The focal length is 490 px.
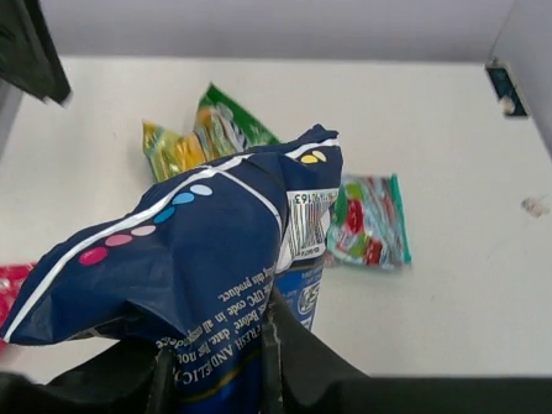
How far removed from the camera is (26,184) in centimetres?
56.0

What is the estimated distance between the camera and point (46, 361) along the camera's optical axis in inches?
17.21

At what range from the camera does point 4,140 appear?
61.0cm

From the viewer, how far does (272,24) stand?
0.735 m

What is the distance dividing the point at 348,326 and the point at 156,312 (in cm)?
41.4

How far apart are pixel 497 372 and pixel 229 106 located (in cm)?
41.1

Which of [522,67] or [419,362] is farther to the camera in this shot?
[522,67]

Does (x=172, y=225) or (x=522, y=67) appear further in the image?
(x=522, y=67)

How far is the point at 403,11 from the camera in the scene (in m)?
0.730

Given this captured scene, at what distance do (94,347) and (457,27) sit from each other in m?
0.677

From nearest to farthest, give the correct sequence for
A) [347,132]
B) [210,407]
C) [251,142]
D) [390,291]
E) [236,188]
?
[210,407], [236,188], [390,291], [251,142], [347,132]

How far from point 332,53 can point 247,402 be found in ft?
2.423

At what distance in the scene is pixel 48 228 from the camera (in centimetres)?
52.7

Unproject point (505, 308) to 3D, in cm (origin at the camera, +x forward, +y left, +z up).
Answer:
(51.1, -24.1, -10.7)

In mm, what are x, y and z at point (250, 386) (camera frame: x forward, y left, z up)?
(107, 6, -41)

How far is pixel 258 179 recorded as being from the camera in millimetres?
136

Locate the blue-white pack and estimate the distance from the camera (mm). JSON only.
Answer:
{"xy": [192, 257], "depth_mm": 106}

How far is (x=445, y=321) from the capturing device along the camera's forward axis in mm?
496
